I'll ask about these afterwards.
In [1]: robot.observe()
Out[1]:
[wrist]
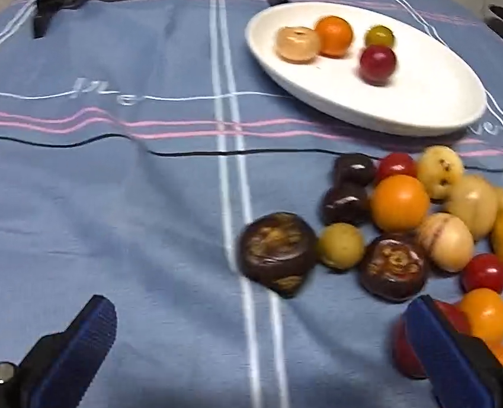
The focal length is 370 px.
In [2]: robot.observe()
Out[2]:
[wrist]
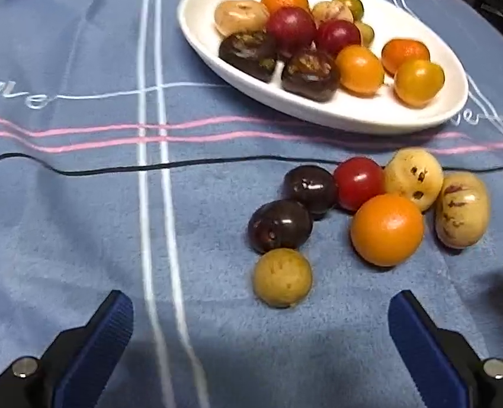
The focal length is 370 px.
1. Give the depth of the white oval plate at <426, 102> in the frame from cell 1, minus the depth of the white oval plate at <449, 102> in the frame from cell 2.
79mm
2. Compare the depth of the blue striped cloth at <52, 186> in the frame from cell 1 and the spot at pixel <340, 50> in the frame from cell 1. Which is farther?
The spot at pixel <340, 50> in the frame from cell 1
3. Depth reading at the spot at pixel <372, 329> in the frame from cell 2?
164mm
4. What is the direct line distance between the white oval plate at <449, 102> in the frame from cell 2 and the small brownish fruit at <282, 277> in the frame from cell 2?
204mm
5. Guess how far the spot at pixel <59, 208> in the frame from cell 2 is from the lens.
171mm
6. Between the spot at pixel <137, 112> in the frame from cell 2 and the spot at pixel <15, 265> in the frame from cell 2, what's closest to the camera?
The spot at pixel <15, 265> in the frame from cell 2
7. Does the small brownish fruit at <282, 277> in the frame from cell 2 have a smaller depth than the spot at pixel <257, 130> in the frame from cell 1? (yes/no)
Yes
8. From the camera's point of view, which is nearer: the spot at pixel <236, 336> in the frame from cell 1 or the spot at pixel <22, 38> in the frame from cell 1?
The spot at pixel <236, 336> in the frame from cell 1
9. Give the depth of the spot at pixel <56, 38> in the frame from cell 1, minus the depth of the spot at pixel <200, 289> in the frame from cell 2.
199mm
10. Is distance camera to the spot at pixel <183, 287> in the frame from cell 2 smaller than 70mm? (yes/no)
No
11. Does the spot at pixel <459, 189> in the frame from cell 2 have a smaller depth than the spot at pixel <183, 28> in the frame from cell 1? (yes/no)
Yes
